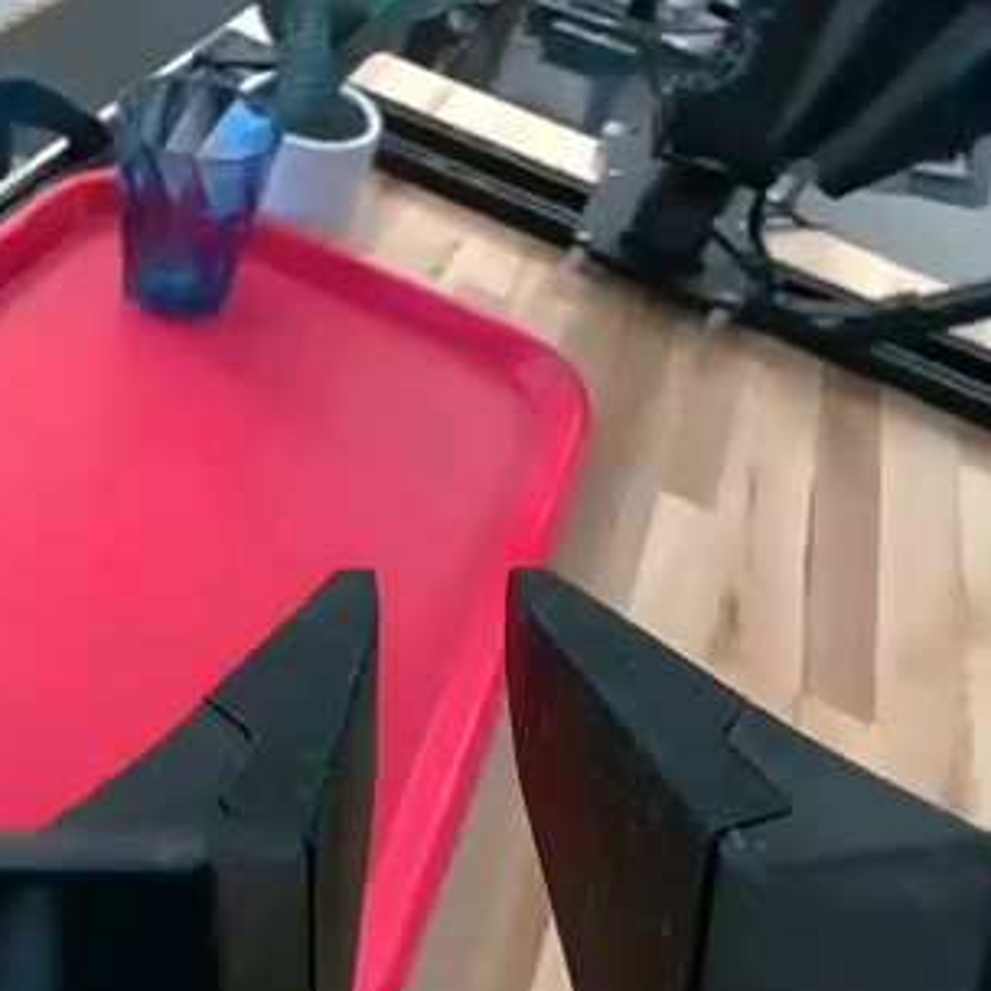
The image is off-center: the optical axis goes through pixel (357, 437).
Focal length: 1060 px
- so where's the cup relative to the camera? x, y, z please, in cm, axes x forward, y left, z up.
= (60.4, 8.9, 17.2)
